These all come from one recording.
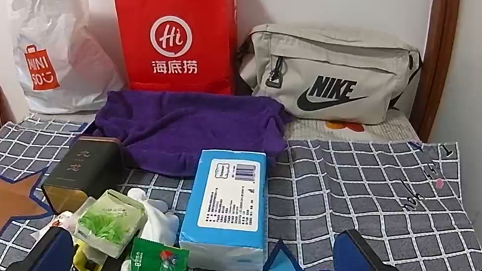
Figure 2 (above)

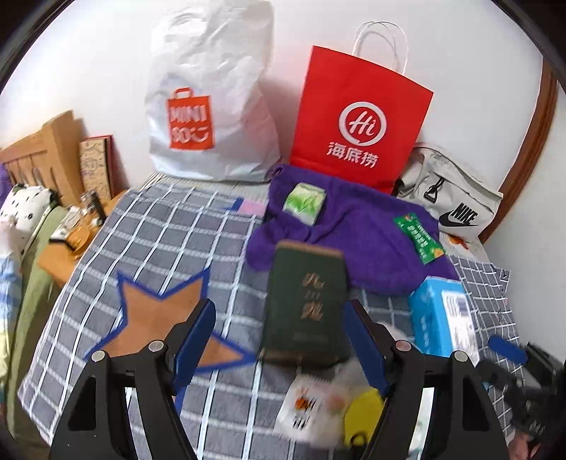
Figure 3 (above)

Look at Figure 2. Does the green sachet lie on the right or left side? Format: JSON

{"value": "left"}

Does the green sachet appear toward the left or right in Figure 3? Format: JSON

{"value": "right"}

